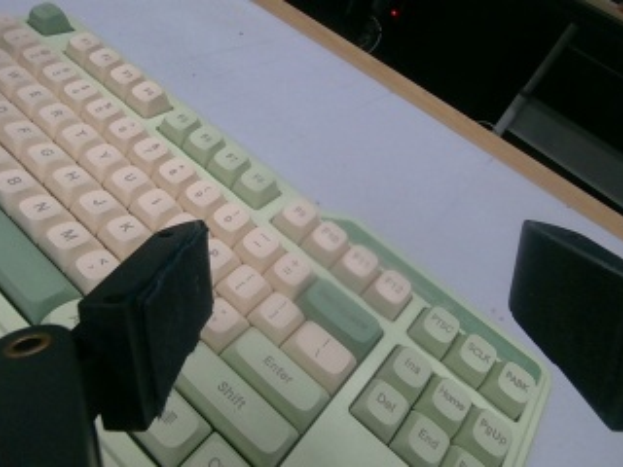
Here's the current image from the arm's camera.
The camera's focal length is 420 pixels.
- Of the spot at pixel column 137, row 294 and the keyboard at column 63, row 127, which is a longer way from the camera?
- the keyboard at column 63, row 127
- Of the spot at pixel column 71, row 248 and the spot at pixel column 359, row 53, which is a longer way from the camera?
- the spot at pixel column 359, row 53
- Of the spot at pixel column 608, row 213 and the spot at pixel column 382, row 193, which is a longer way from the camera?
- the spot at pixel column 608, row 213
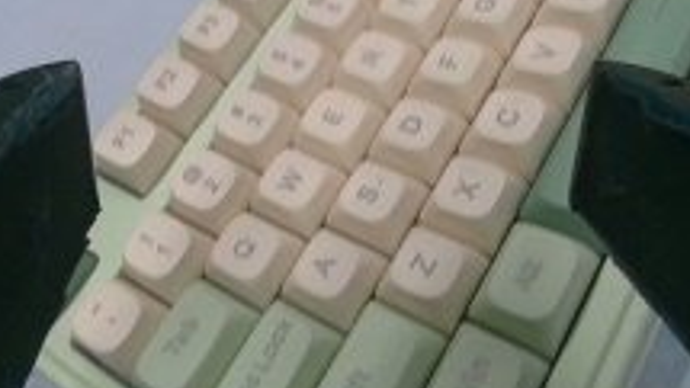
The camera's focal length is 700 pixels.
- Of the spot at pixel column 560, row 309 and the keyboard at column 454, row 8, which is a longer way from the camera?
- the keyboard at column 454, row 8
- Of the spot at pixel column 681, row 126 and the spot at pixel column 463, row 149, which is a longer way from the camera?
- the spot at pixel column 463, row 149
- Of the spot at pixel column 473, row 4 and the spot at pixel column 422, row 354, which is a longer way from the camera?
- the spot at pixel column 473, row 4
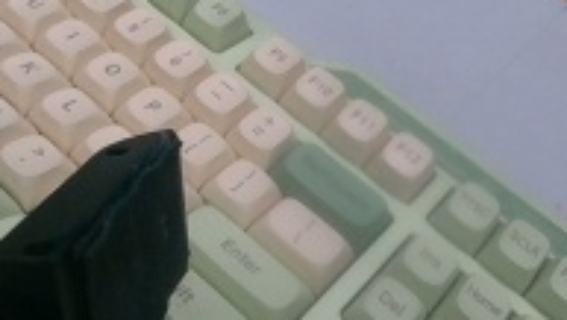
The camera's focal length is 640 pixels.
- Of the spot at pixel column 309, row 186 and the spot at pixel column 251, row 33, which is a longer way from the camera?
- the spot at pixel column 251, row 33
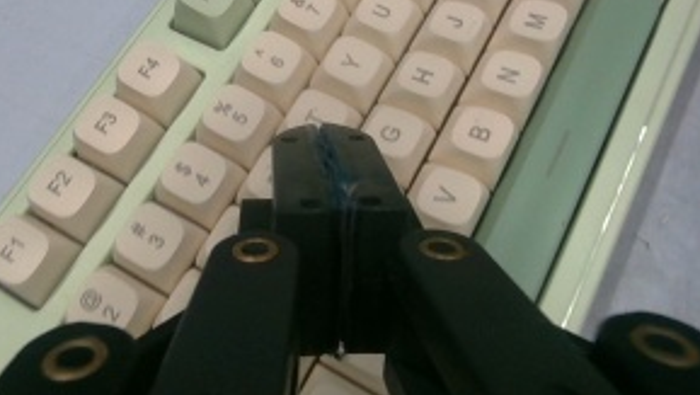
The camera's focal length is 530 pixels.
- Of the spot at pixel column 105, row 18 and the keyboard at column 553, row 141, which is a longer way from the camera?
- the spot at pixel column 105, row 18
